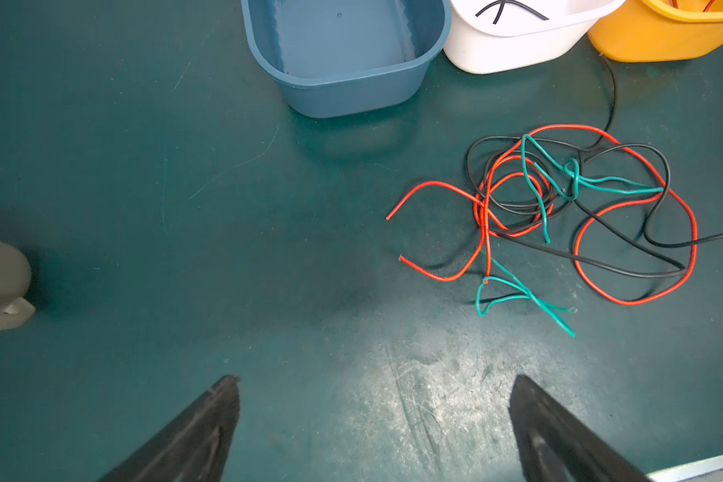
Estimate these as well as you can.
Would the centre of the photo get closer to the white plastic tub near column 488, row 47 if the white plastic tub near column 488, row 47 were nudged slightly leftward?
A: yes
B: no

A

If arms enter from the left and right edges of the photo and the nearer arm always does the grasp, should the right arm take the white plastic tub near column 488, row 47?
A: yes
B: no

A

